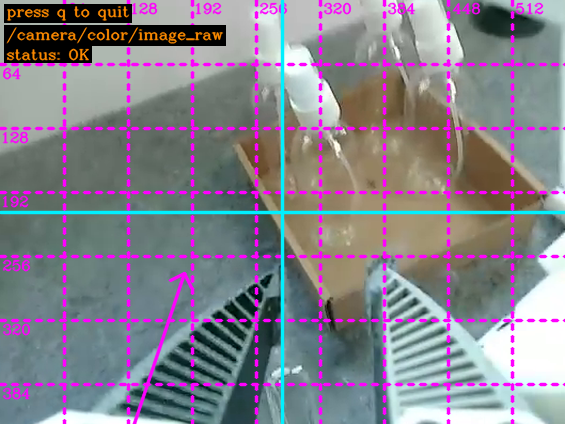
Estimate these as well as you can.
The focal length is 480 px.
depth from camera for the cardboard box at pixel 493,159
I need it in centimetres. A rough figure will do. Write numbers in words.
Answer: Thirty centimetres
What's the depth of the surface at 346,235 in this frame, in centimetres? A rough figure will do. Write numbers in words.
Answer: Thirty-four centimetres
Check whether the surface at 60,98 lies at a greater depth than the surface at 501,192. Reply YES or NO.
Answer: YES
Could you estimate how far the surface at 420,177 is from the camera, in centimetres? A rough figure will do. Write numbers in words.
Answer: Thirty-six centimetres
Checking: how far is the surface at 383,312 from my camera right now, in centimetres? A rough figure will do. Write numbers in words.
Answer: Eleven centimetres
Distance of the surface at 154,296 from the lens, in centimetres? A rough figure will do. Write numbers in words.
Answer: Thirty-four centimetres
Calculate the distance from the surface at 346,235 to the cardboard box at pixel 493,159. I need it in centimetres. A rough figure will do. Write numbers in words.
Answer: Eleven centimetres
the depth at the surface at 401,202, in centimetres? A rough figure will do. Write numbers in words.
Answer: Thirty-five centimetres
